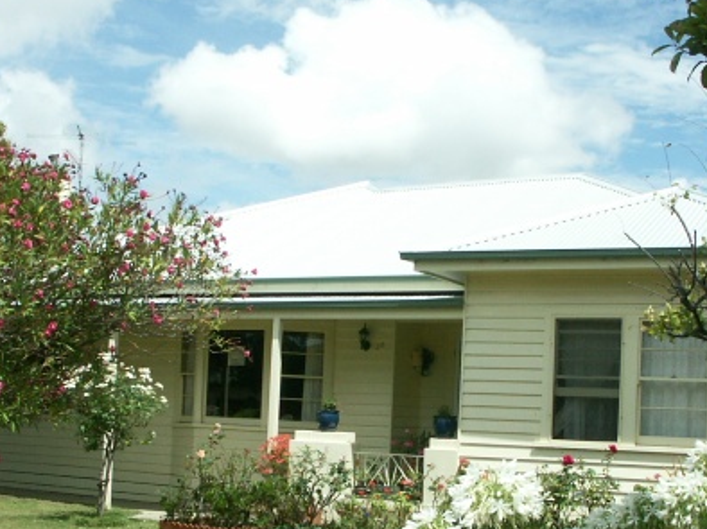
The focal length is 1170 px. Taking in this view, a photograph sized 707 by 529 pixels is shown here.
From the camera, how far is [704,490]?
464cm

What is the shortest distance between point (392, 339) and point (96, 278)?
1085 cm

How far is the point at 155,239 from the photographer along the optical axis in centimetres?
855

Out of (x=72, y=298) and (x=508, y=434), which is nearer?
(x=72, y=298)

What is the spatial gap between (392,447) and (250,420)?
235 centimetres

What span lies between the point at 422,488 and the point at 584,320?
293 centimetres

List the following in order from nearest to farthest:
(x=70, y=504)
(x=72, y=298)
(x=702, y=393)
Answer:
(x=72, y=298)
(x=702, y=393)
(x=70, y=504)

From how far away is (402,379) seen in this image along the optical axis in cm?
1922

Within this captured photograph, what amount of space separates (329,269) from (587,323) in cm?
465

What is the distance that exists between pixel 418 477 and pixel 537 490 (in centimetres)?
1087

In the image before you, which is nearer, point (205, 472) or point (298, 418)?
point (205, 472)

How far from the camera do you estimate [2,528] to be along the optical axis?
49.3 ft

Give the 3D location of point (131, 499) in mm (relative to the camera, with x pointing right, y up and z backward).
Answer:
(-3716, -3941, -19469)

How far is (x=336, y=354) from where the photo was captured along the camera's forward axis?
19.2 m

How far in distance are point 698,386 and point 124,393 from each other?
7.04 m

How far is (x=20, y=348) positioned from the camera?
773cm

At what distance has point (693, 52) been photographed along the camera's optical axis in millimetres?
5425

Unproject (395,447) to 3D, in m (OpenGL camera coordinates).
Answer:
(0.68, -2.95, -18.71)

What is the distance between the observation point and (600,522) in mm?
4956

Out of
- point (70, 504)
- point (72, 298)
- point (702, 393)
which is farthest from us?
point (70, 504)

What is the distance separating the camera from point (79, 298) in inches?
321

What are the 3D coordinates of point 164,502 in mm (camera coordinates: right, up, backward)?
(-2470, -3113, -15133)
